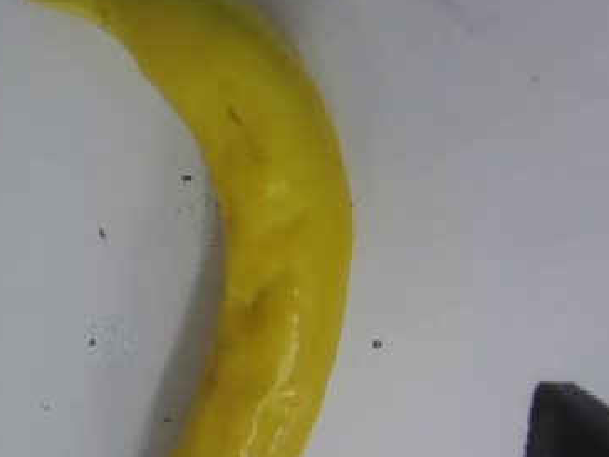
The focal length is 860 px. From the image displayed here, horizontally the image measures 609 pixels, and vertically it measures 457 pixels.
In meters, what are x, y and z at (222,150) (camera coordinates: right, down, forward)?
(-0.019, -0.018, 0.200)

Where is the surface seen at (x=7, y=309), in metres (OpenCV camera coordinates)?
(-0.080, 0.022, 0.229)

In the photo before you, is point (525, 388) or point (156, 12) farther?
point (525, 388)

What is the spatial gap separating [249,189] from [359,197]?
44mm

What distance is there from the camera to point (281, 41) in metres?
0.22

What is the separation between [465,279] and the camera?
24.4 cm

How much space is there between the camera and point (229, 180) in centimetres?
20.3

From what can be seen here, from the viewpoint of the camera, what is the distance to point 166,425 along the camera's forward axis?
242 mm

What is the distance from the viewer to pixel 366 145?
0.23 metres

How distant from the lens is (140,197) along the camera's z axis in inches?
8.98

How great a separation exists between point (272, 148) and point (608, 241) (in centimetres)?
10.5

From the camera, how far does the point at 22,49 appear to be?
21.7cm

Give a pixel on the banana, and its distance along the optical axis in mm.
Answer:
(254, 286), 209 mm

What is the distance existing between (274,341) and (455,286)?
0.199 feet

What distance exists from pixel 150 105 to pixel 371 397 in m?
0.10

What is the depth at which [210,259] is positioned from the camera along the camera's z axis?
0.23 m
